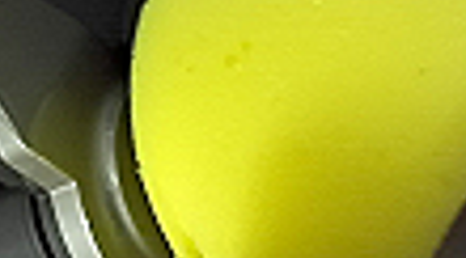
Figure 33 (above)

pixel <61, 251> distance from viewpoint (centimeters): 14.2
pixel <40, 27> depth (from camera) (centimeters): 14.6
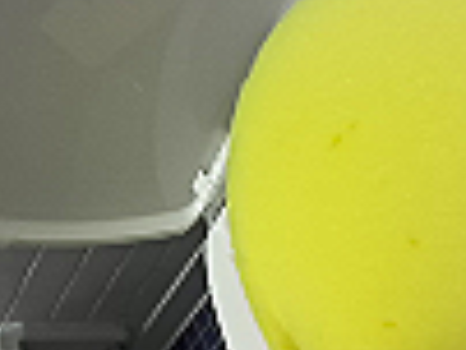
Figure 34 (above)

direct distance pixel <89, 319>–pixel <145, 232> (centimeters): 64.4
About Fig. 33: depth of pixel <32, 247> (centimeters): 14.7
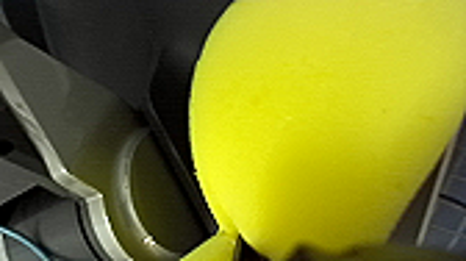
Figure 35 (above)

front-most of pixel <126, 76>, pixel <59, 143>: pixel <59, 143>
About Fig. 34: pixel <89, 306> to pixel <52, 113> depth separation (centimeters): 56.0
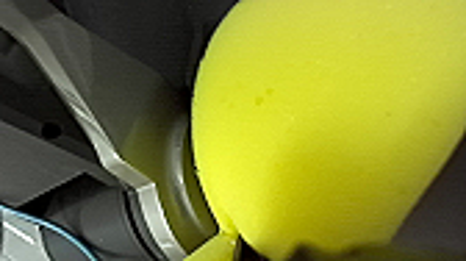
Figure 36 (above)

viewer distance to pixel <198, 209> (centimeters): 14.2
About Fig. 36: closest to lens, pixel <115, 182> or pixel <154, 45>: pixel <115, 182>
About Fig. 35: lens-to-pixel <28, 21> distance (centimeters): 33.3
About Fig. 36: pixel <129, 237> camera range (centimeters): 14.6
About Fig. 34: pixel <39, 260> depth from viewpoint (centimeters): 73.3
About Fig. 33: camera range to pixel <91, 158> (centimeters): 14.2
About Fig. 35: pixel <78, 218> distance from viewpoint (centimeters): 16.3
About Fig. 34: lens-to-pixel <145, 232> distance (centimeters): 34.3
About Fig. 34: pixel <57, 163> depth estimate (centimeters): 31.6
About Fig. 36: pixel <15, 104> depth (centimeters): 11.8
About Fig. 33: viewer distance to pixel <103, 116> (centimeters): 15.1
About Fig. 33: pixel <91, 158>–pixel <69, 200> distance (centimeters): 1.8
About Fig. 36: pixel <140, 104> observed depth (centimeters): 14.5
